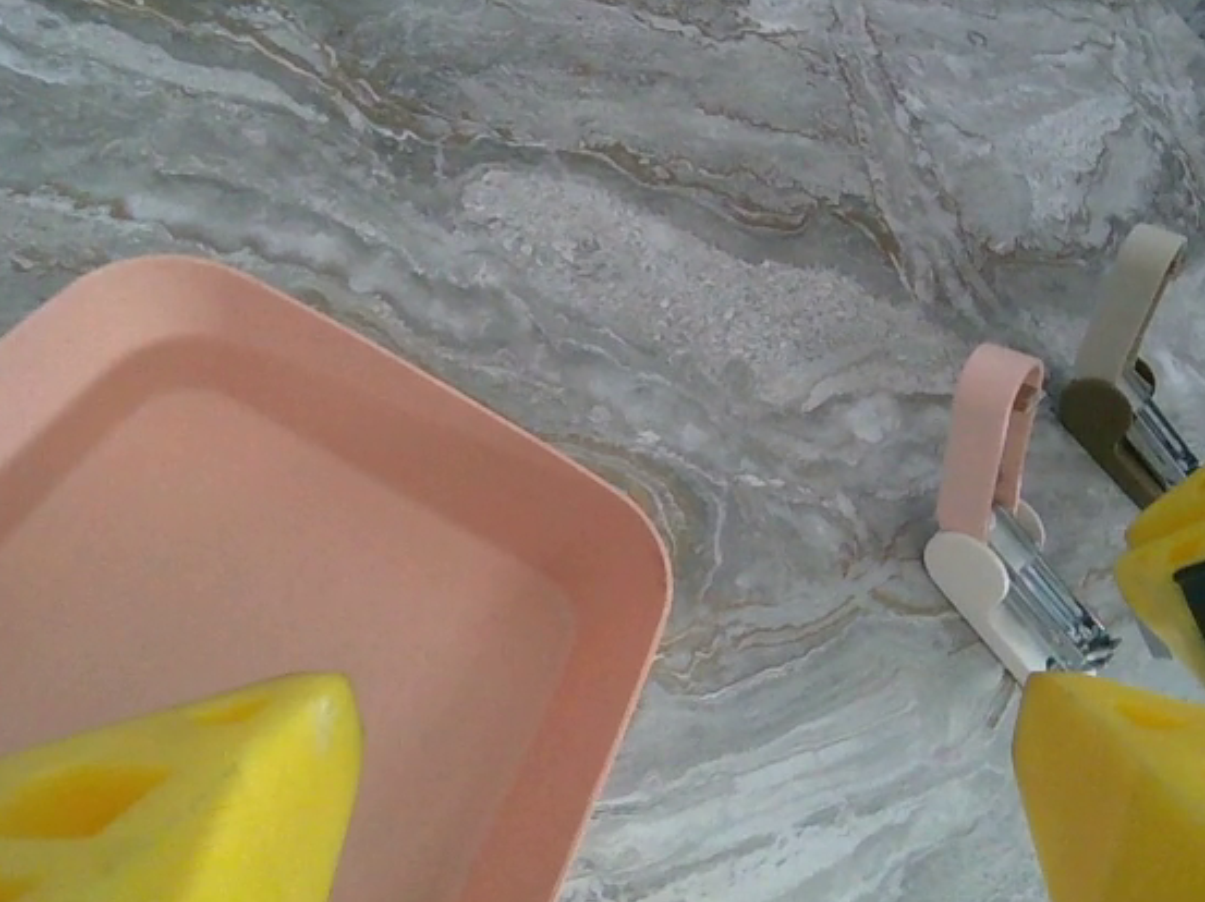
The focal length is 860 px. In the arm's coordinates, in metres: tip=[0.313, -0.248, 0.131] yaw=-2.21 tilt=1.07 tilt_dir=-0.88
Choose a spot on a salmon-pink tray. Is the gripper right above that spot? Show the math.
Salmon-pink tray: pixel (600, 530)
Going straight down, the gripper lands at: (489, 826)
Gap right in the picture ≈ 0.013 m
Gap up in the picture ≈ 0.058 m
Picture right, in the arm's axes = (cos(yaw), sin(yaw)) = (cos(-2.21), sin(-2.21)) = (-0.597, -0.803)
Picture up, in the arm's axes = (-sin(yaw), cos(yaw)) = (0.803, -0.597)
Move = gap right · picture right + gap up · picture up = 0.013 · (-0.597, -0.803) + 0.058 · (0.803, -0.597) = (0.039, -0.045) m
Goal = tip + move = (0.313, -0.248) + (0.039, -0.045) = (0.352, -0.293) m
Length of the move = √(0.039² + (-0.045)²) = 0.060 m
Lined up (within 0.02 m)? 0.060 ≥ 0.02, so no
